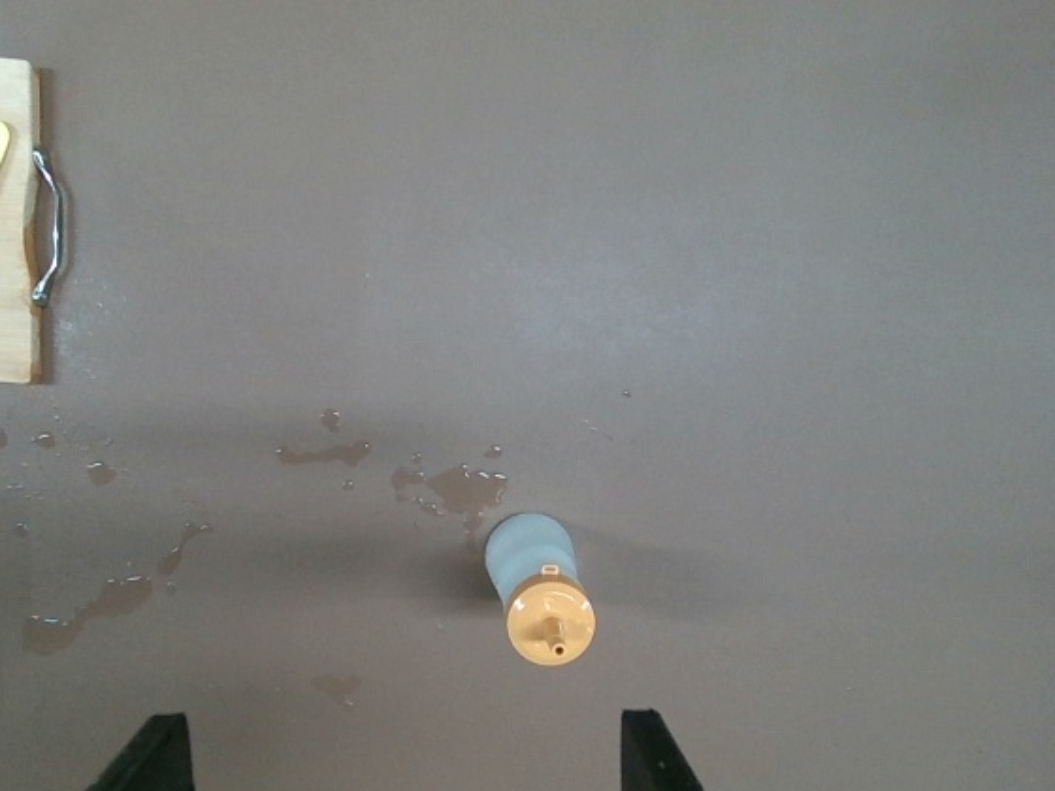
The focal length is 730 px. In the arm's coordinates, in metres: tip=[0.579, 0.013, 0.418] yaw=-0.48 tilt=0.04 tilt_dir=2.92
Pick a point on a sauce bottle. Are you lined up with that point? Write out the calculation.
Sauce bottle: pixel (537, 590)
Where the gripper would land: (456, 463)
Error right in the image ≈ 0.051 m
Error up in the image ≈ -0.057 m
Image right, in the arm's axes = (cos(yaw), sin(yaw)) = (cos(-0.48), sin(-0.48)) = (0.887, -0.462)
Image up, in the arm's axes = (-sin(yaw), cos(yaw)) = (0.462, 0.887)
Move = error right · image right + error up · image up = 0.051 · (0.887, -0.462) + (-0.057) · (0.462, 0.887) = (0.019, -0.074) m
Target = tip + move = (0.579, 0.013) + (0.019, -0.074) = (0.598, -0.061) m
Length of the move = √(0.019² + (-0.074)²) = 0.076 m
Lined up (within 0.02 m)? 0.076 ≥ 0.02, so no
